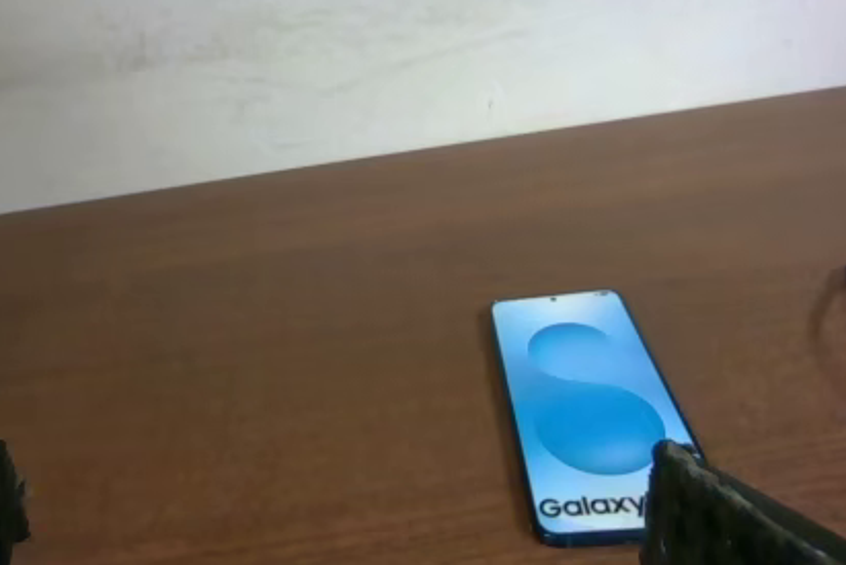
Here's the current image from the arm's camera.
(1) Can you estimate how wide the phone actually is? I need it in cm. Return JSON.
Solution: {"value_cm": 7.5}
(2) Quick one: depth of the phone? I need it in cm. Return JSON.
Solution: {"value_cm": 31.3}
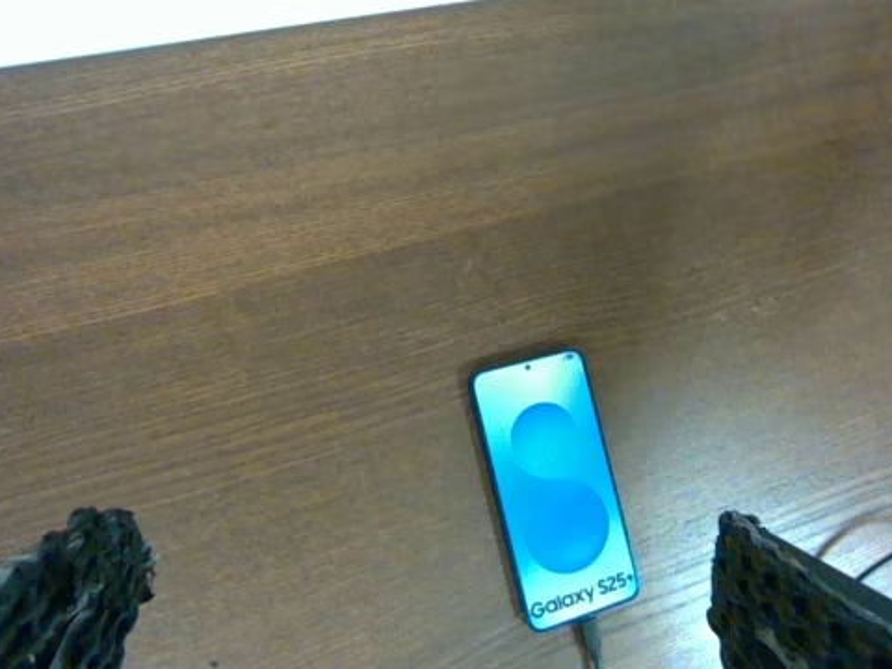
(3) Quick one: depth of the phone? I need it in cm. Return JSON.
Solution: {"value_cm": 36.0}
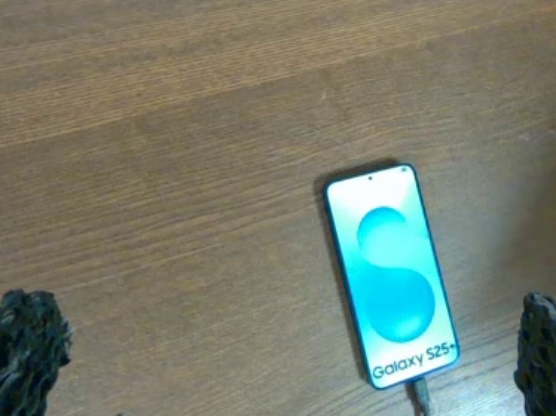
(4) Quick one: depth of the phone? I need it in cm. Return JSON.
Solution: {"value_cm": 36.7}
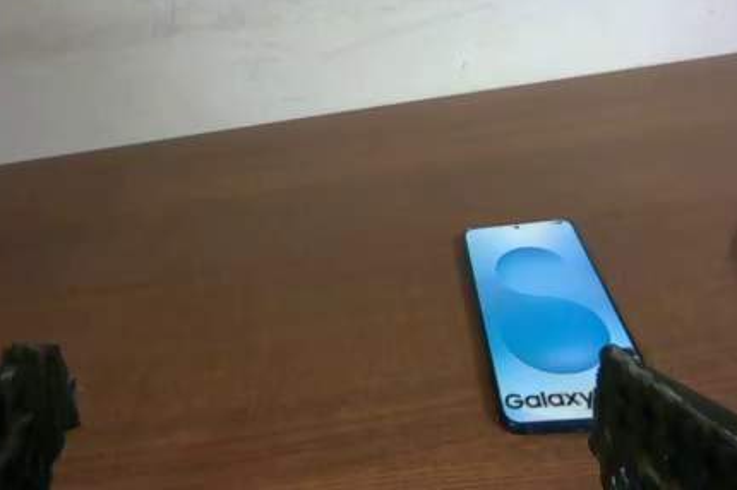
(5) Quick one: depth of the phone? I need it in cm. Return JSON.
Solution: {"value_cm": 31.3}
